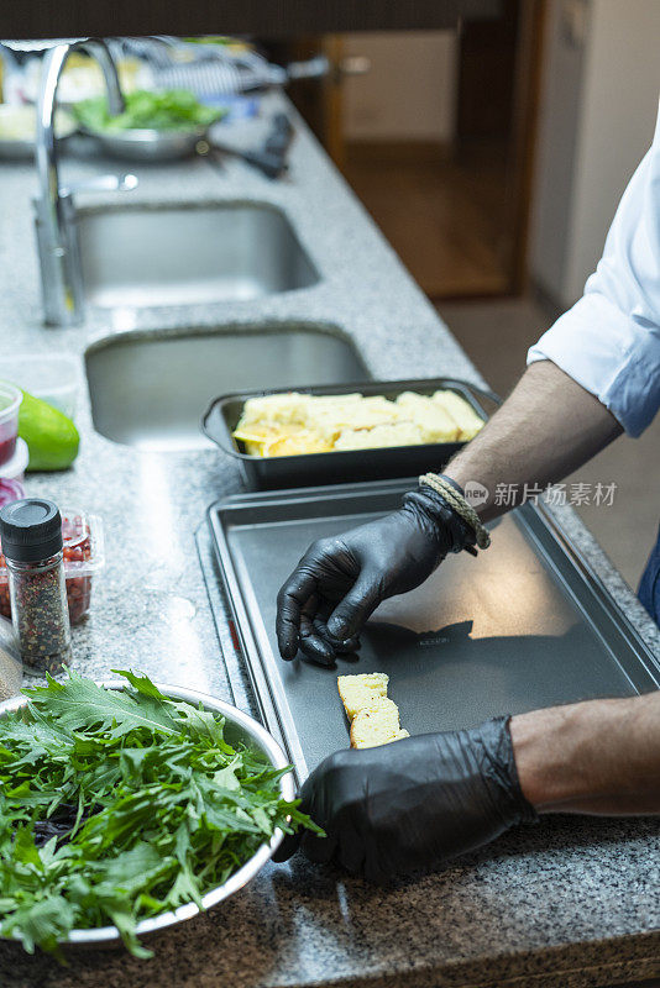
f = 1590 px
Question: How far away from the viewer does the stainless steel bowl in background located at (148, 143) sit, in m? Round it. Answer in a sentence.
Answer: Seen from the camera, the stainless steel bowl in background located at (148, 143) lies at a depth of 2.57 m.

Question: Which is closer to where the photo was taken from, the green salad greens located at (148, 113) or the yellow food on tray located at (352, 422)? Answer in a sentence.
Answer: The nearer to the camera, of the green salad greens located at (148, 113) and the yellow food on tray located at (352, 422), is the yellow food on tray.

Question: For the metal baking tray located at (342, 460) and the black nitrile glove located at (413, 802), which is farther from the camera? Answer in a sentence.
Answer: Comparing the black nitrile glove located at (413, 802) and the metal baking tray located at (342, 460), the more distant object is the metal baking tray.

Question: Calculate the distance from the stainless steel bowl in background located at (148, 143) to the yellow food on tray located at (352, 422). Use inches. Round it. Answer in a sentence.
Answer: As the crow flies, the stainless steel bowl in background located at (148, 143) to the yellow food on tray located at (352, 422) is 43 in.

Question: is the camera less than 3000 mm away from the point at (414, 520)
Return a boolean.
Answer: True

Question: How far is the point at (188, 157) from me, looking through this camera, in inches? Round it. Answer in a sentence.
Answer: The point at (188, 157) appears at a camera distance of 104 in.

